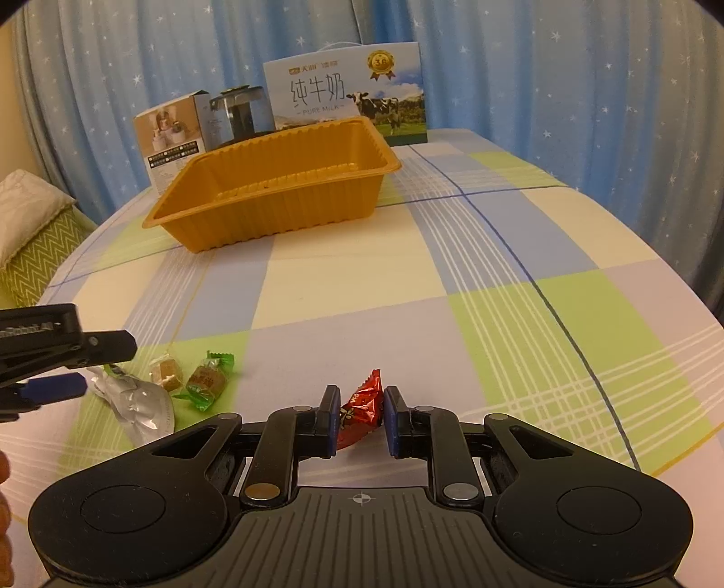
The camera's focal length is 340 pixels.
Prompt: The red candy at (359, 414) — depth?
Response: About 13.2 cm

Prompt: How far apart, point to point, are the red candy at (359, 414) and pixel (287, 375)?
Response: About 8.7 cm

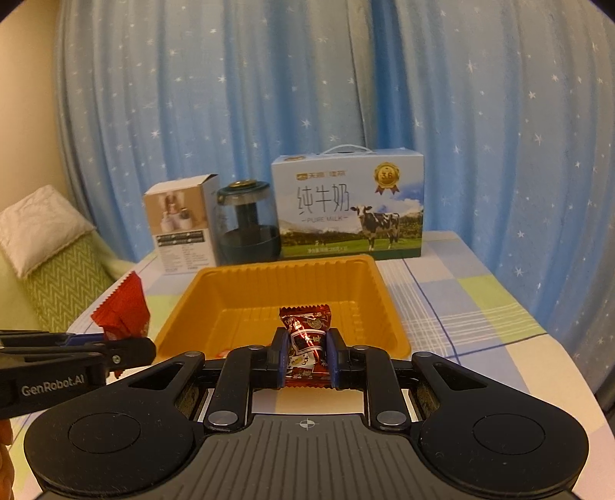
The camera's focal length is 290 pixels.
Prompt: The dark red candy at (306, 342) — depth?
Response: About 13.7 cm

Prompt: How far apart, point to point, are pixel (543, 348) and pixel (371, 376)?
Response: About 37.5 cm

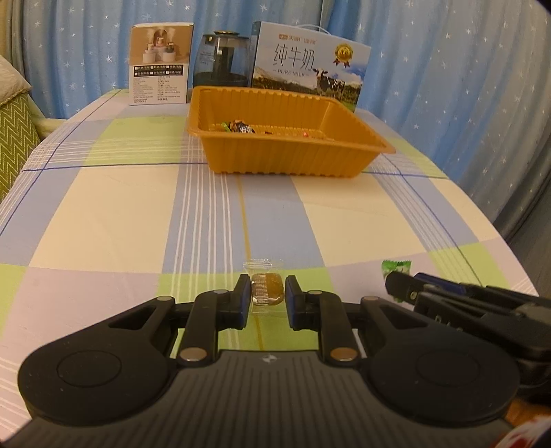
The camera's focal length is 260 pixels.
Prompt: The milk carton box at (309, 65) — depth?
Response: About 50.5 cm

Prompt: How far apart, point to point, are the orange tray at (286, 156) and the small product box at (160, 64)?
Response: About 37.5 cm

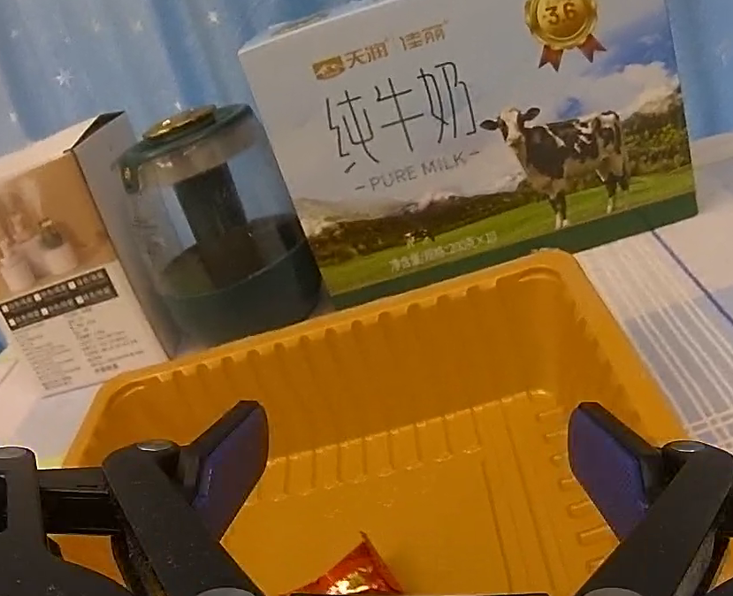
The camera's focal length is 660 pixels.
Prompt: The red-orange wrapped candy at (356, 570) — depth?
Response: About 25.7 cm

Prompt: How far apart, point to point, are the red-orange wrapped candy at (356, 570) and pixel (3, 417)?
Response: About 39.8 cm

